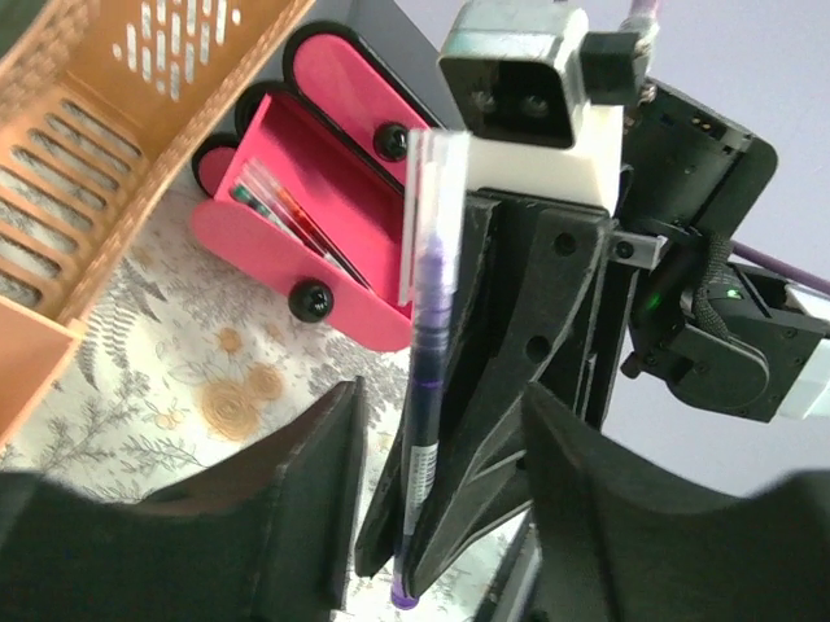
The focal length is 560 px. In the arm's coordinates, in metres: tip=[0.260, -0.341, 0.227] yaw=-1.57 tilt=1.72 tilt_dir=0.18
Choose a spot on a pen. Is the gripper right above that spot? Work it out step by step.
Pen: pixel (436, 148)
Going straight down, the gripper lands at: (431, 392)
Gap right in the picture ≈ -0.044 m
Gap up in the picture ≈ 0.018 m
Picture right, in the arm's axes = (cos(yaw), sin(yaw)) = (cos(-1.57), sin(-1.57)) = (0.001, -1.000)
Picture up, in the arm's axes = (-sin(yaw), cos(yaw)) = (1.000, 0.001)
Move = gap right * picture right + gap up * picture up = -0.044 * (0.001, -1.000) + 0.018 * (1.000, 0.001) = (0.018, 0.044) m
New position = tip + move = (0.260, -0.341) + (0.018, 0.044) = (0.278, -0.297) m
Length of the move = sqrt(0.018^2 + 0.044^2) = 0.048 m
Lined up (within 0.02 m)? 0.048 >= 0.02, so no
